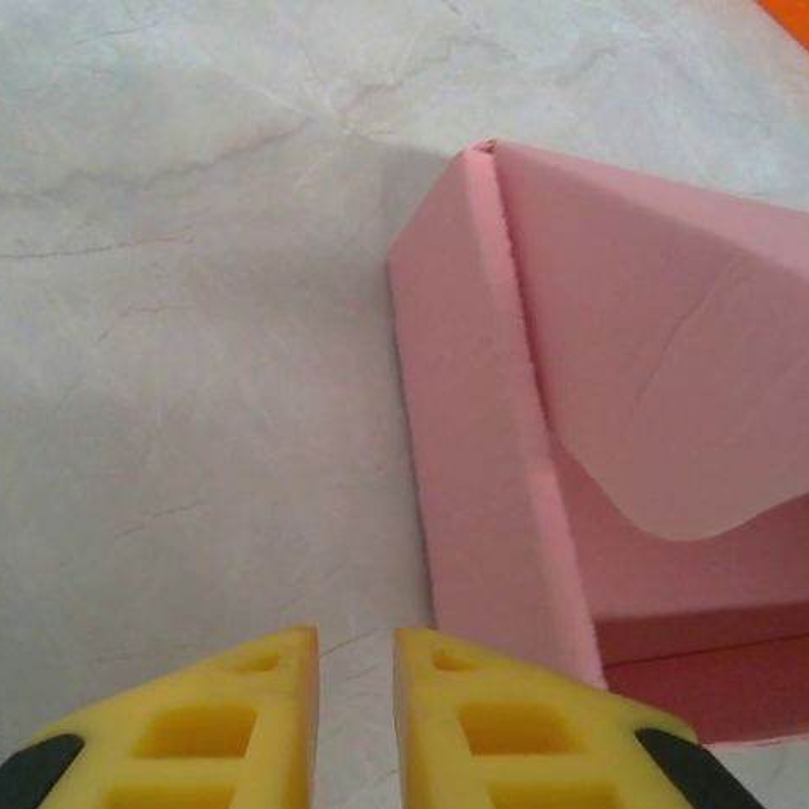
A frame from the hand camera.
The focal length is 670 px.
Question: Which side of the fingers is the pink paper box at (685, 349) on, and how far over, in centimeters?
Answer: right: 4.6 centimeters

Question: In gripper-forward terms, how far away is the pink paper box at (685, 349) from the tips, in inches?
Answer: 0.8 inches

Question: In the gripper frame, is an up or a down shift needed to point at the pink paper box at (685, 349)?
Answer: up

